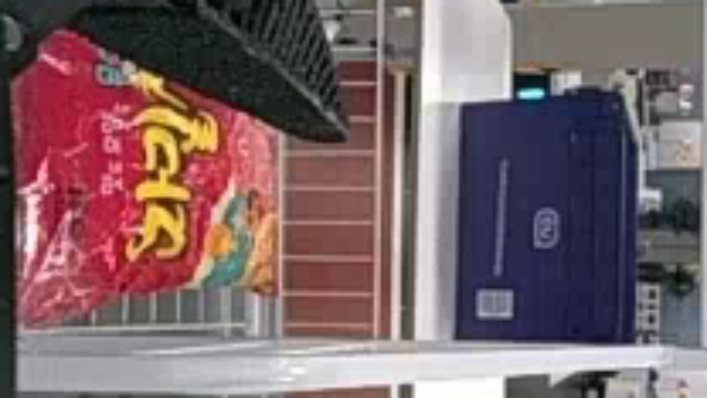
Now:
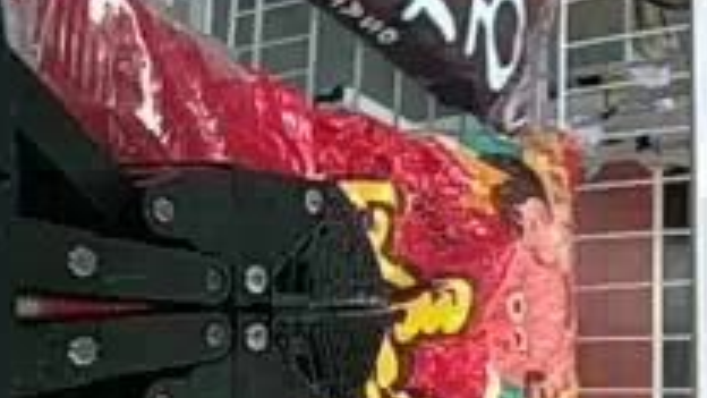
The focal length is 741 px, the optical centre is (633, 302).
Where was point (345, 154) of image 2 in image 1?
hidden
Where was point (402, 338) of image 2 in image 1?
[185, 150]
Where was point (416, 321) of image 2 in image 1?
[184, 147]
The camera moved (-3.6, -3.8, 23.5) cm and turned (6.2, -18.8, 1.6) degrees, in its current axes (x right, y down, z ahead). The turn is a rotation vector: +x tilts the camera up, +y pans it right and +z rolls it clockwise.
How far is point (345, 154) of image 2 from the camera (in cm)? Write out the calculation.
In image 1: hidden, so can't triangulate
Estimated depth ≈ 21.6 cm
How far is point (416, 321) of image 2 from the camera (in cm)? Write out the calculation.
In image 1: (184, 147)
Lens distortion: small
Without the rotation = (184, 147) rotated by (-6.2, 18.8, -1.6) degrees = (472, 251)
Parallax in y = 251 - 321 = -70 px
Pixels from centre = 251 - 302 = -51 px
Depth = (focal length · move down - pixels from centre · move ahead) / parallax = (741 · (-3.8) - (-51) · 23.5) / (-70) = (-2815.8 - (-1198.5)) / (-70) = -1617.3 / (-70) = 23.1 cm
